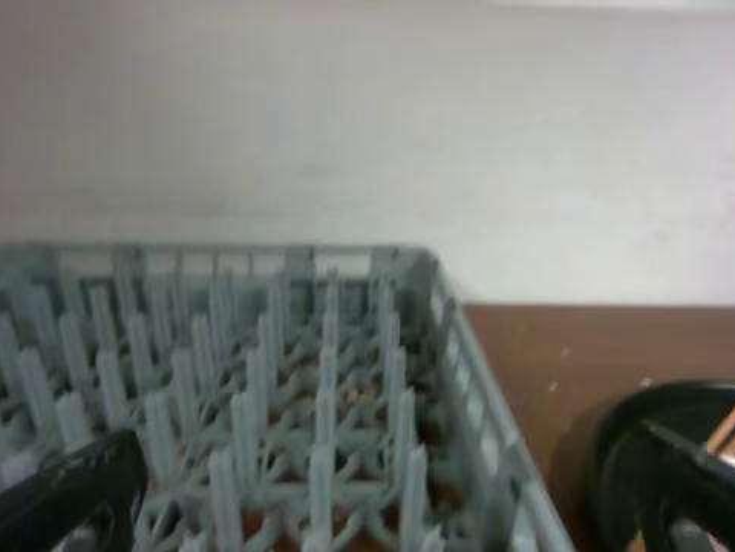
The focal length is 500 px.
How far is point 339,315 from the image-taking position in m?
0.595

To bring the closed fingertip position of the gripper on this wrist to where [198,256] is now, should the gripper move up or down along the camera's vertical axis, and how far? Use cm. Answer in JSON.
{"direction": "up", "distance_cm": 5.6}

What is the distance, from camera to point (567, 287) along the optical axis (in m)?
0.661

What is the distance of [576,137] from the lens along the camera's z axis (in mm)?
585

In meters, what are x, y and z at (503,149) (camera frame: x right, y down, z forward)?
(0.163, -0.152, 0.591)

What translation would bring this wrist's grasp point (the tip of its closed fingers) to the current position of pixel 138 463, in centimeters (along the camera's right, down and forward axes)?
(-4.7, 0.2, 0.1)

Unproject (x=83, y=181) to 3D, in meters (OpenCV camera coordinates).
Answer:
(-0.335, -0.111, 0.599)

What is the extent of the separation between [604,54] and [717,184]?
231mm

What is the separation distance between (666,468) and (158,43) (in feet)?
2.000

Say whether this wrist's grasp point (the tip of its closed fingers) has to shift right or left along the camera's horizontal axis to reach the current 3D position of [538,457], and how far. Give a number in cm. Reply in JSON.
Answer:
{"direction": "right", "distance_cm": 13.6}

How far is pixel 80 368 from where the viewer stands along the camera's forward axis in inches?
17.04

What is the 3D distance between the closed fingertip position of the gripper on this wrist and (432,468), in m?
0.300

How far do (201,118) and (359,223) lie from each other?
217 millimetres

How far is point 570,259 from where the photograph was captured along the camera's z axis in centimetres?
64.6

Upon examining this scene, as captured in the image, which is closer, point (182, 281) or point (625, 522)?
point (625, 522)

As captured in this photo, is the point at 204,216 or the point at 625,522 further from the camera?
the point at 204,216

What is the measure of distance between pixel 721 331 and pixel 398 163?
1.504ft

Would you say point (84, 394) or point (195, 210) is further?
point (195, 210)

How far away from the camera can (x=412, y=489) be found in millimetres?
280

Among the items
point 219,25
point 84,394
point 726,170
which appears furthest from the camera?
point 726,170

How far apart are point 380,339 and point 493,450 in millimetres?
221

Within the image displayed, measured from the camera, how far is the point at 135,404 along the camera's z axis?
1.427ft

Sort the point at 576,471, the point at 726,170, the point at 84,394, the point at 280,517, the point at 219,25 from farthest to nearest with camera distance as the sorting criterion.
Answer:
the point at 726,170 → the point at 219,25 → the point at 84,394 → the point at 576,471 → the point at 280,517

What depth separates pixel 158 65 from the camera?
1.812 feet

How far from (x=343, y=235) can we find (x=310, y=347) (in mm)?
166

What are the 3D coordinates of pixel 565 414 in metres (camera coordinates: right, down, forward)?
(0.184, 0.129, 0.452)

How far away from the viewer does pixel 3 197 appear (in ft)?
1.986
